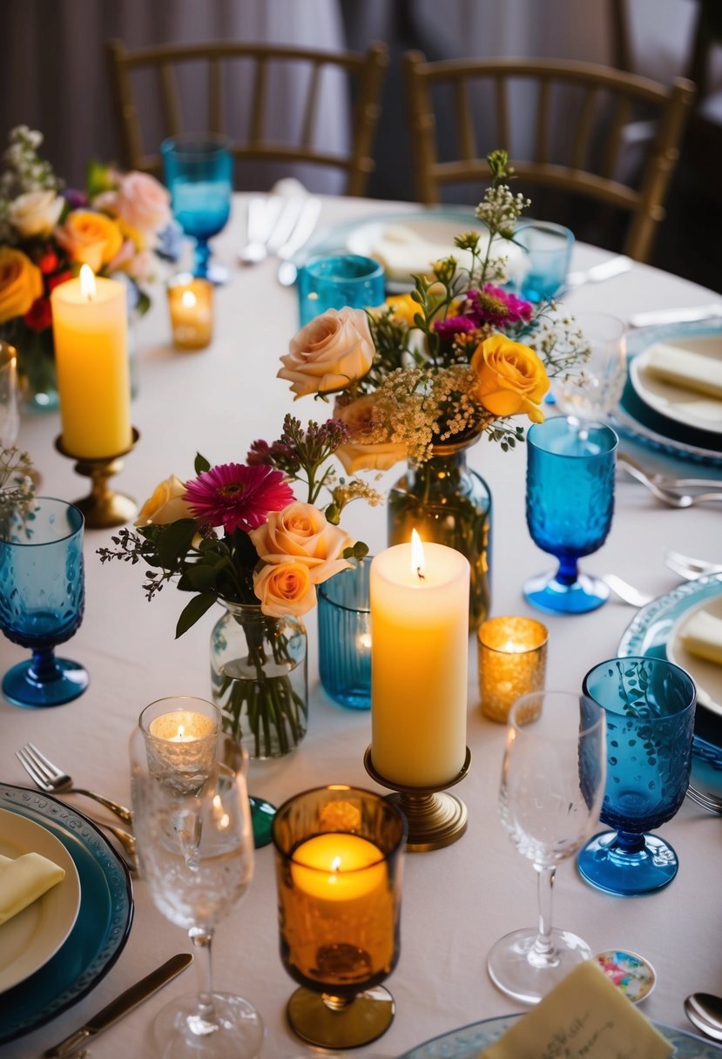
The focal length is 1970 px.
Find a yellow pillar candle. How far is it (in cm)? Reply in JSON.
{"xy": [418, 664], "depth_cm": 123.7}
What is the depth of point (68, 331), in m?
1.61
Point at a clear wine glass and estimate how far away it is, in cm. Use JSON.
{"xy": [548, 825], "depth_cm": 116.0}
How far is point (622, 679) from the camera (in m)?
1.30
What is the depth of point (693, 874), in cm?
126.6
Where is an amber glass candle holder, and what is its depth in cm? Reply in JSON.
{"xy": [340, 910], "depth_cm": 109.2}
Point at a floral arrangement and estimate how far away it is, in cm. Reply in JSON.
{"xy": [441, 351], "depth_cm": 141.0}
